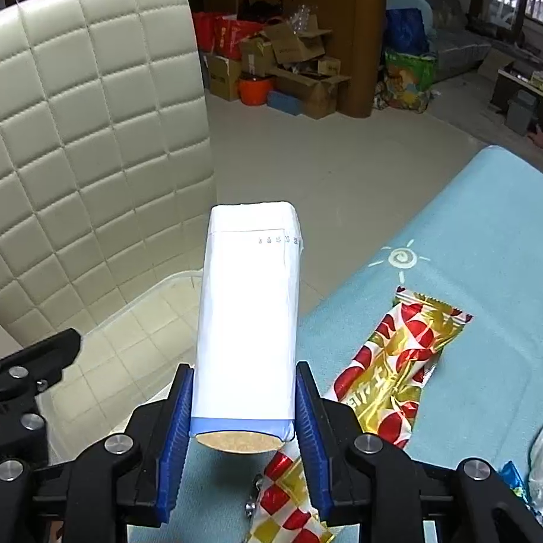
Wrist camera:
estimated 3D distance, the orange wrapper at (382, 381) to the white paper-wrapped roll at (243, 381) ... 4 in
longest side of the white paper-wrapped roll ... 3 in
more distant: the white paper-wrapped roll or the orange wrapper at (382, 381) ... The orange wrapper
